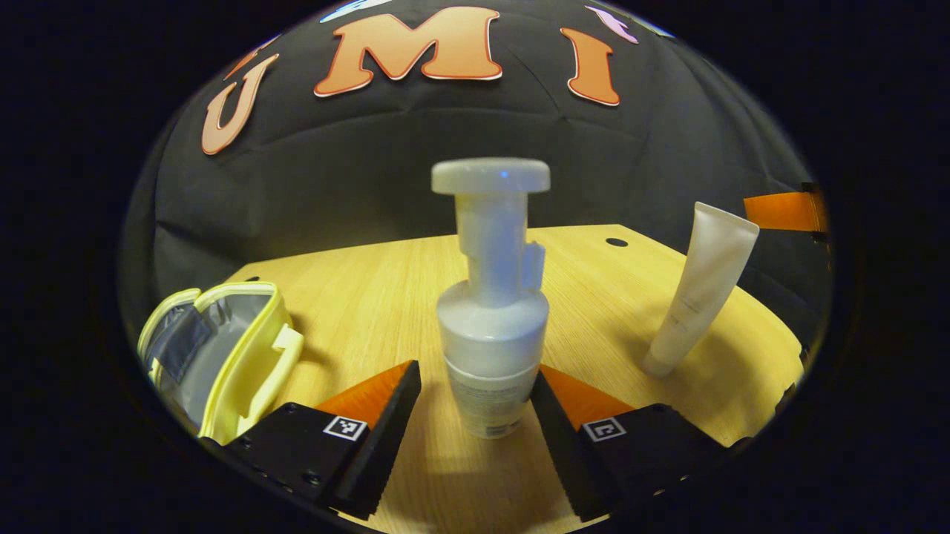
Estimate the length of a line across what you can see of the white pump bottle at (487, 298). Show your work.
Real span ~ 4.3 cm
Edges: (439, 298), (546, 298)
Apparent span = 546 - 439 = 107 px
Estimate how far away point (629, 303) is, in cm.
27.0
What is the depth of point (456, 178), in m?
0.06
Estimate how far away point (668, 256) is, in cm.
39.5
